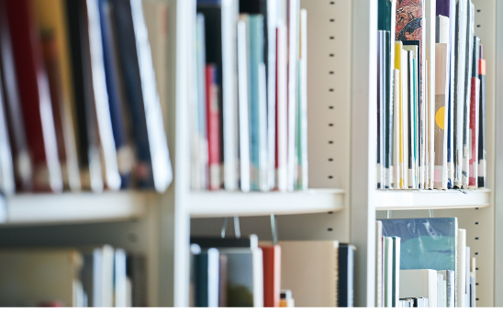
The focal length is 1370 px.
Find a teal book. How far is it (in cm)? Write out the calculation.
Position in the image: (424, 242)
Endpoints: (382, 229), (455, 251)
Size in the image = sqrt((455 - 382)^2 + (251 - 229)^2) = 76 px
Real size: about 11.3 cm
Distance from the camera = focal length * real size / size in the image = 1370 * 11.3 / 76 = 203.7 cm
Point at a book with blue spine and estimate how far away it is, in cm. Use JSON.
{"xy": [113, 74], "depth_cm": 147.3}
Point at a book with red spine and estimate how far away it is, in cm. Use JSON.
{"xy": [30, 72], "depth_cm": 141.3}
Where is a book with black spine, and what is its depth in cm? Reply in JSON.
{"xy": [137, 68], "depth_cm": 147.9}
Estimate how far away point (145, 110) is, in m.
1.483
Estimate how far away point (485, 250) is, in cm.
212.9
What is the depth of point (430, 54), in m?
2.014
